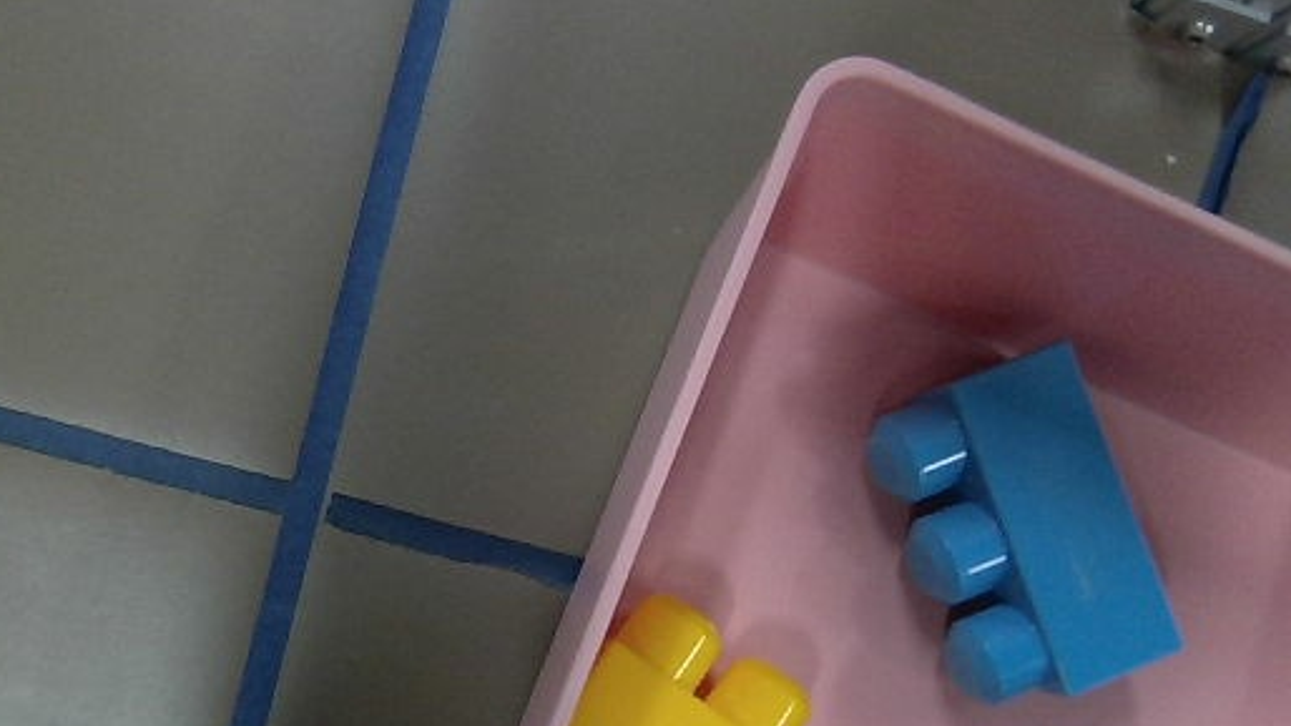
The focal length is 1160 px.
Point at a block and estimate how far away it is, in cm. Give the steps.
Position in the image: (1028, 541)
Edge pixels: (961, 383), (1080, 692)
Size in the image = √((1080 − 961)² + (692 − 383)²) = 331 px
Real size ≈ 9.7 cm
Depth = focal length × real size / size in the image = 1160 × 9.7 / 331 = 34.0 cm
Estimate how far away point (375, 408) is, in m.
0.353
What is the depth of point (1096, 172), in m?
0.266
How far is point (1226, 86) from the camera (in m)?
0.369
